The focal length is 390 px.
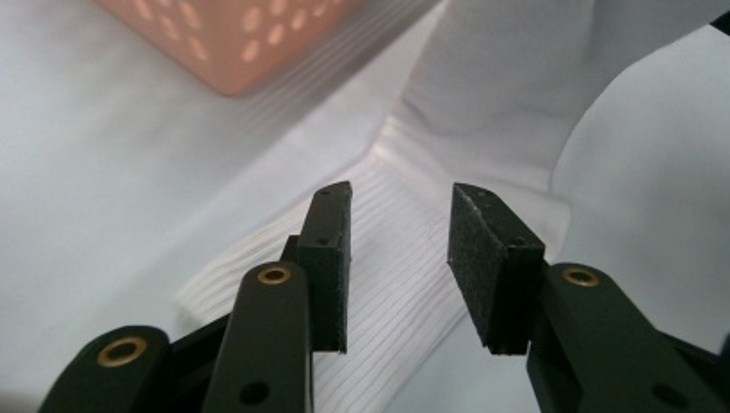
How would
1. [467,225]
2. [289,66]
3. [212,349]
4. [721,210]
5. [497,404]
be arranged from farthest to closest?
[721,210], [289,66], [497,404], [467,225], [212,349]

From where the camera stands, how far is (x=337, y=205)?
9.5 centimetres

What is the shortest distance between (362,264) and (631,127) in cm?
19.2

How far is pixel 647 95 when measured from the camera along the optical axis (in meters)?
0.250

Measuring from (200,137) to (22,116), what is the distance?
6.4 cm

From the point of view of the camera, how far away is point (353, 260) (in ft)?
0.490

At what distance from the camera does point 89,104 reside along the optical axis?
154 mm

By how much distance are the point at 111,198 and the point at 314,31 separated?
11.9cm

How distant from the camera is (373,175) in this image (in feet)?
0.558

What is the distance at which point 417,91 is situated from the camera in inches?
7.08

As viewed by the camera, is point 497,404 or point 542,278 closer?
point 542,278

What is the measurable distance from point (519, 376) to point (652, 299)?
82 mm

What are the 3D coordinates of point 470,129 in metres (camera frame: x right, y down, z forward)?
(0.049, -0.036, 0.178)

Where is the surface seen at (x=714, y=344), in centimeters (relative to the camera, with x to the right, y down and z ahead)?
(15.5, 6.1, 17.1)

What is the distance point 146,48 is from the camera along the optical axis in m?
0.173

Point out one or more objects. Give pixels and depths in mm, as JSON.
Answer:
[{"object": "ribbed cuff", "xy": [378, 291], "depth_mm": 146}]

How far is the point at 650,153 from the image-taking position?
0.223m

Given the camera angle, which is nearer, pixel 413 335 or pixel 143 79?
pixel 413 335
